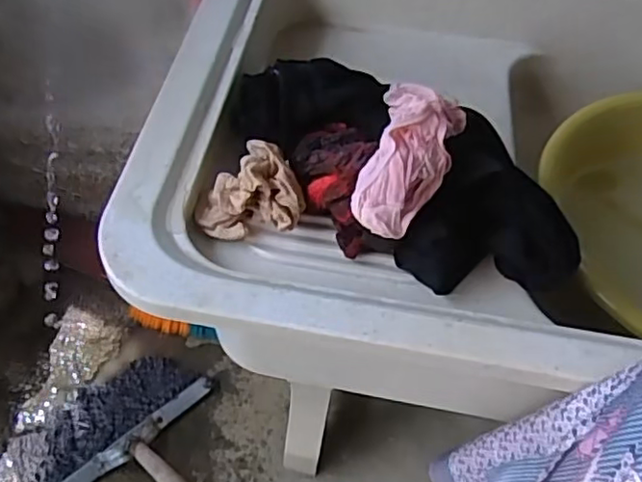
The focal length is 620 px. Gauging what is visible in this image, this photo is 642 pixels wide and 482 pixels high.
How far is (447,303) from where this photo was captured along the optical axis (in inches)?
19.94

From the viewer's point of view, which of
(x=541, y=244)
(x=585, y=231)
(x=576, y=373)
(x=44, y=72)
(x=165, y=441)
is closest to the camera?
(x=576, y=373)

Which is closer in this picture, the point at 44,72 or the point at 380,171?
the point at 380,171

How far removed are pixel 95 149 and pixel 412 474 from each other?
0.874 m

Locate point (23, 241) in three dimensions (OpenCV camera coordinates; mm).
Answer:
(-656, 1, 1321)

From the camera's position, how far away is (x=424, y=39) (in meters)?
0.813

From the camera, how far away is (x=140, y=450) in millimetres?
1045

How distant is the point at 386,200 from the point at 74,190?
3.402 feet

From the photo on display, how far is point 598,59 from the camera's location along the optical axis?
2.624ft

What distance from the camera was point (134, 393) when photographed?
1231mm

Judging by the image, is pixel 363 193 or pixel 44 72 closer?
pixel 363 193

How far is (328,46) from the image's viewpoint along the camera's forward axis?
83.3 centimetres

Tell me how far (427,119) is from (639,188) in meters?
0.422

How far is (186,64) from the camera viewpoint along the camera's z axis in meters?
0.623

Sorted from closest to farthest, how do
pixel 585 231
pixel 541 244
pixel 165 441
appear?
pixel 541 244, pixel 585 231, pixel 165 441

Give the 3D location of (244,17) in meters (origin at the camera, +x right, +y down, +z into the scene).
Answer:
(-0.087, -0.254, 0.700)

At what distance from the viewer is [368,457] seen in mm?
1191

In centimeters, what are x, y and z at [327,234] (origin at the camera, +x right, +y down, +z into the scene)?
(0.6, -0.6, 56.5)

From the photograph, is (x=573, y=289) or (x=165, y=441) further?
(x=165, y=441)

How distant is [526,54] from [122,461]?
96.5 centimetres

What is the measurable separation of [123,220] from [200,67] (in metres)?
0.206

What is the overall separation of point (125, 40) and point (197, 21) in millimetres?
385

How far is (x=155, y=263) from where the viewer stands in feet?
1.622
